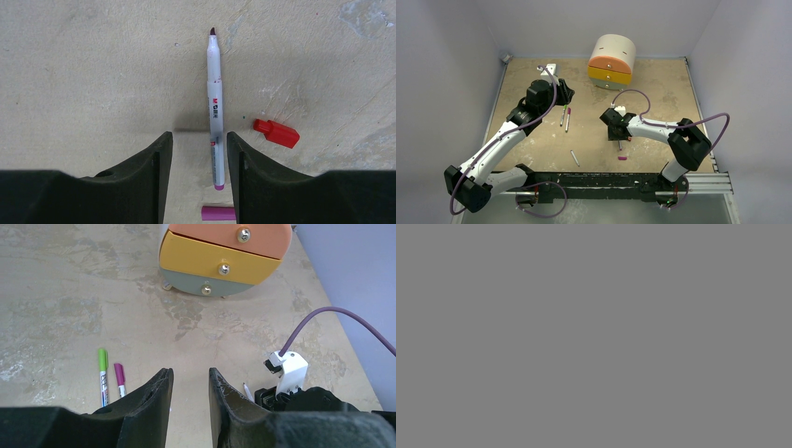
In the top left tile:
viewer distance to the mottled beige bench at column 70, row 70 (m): 0.135
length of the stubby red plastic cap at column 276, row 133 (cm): 3.6
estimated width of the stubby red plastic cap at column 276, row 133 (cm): 1.5
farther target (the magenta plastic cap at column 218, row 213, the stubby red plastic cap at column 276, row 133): magenta plastic cap
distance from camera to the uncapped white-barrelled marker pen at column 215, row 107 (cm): 14.4
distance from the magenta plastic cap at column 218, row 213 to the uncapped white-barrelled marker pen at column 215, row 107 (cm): 11.4
